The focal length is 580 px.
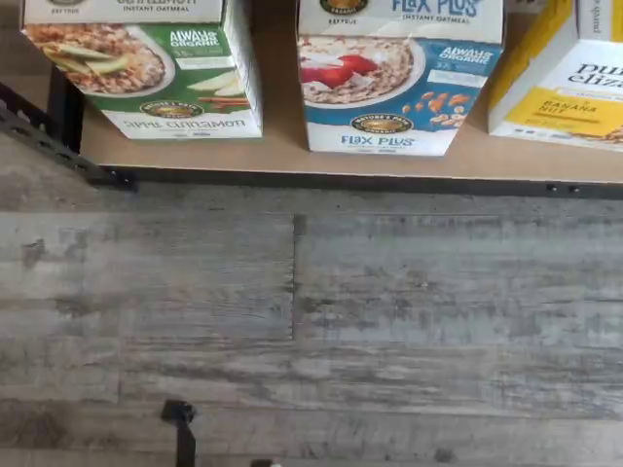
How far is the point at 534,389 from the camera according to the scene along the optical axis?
599mm

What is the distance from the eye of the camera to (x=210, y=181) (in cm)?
60.9

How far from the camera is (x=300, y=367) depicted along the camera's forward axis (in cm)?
60.9

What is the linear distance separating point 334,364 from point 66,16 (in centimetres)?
40.0

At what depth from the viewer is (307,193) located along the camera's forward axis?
0.63 metres

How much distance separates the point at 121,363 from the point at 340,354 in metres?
0.23

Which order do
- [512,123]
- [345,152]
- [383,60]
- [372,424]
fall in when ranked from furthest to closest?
[372,424]
[345,152]
[512,123]
[383,60]

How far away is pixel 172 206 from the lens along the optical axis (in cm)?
63.5

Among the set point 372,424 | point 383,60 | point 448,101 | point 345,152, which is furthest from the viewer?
point 372,424

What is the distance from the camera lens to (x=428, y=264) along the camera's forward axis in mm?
617

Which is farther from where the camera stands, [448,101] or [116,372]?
[116,372]

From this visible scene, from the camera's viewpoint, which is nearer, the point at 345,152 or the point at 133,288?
the point at 345,152

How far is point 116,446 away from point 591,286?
517 millimetres

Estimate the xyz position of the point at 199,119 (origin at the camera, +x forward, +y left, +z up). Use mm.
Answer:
(493, 101, 105)

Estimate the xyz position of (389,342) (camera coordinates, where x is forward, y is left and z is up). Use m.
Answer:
(0.608, -0.073, -0.102)

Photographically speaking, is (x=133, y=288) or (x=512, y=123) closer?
(x=512, y=123)

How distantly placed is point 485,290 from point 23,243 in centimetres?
49.3

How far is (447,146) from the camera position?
515 millimetres

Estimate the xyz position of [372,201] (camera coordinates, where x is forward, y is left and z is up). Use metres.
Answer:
(0.628, -0.056, 0.045)

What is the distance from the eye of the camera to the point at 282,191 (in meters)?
0.63

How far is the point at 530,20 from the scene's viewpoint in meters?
0.56

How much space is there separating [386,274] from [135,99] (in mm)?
304

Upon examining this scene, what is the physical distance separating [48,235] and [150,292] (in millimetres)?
128
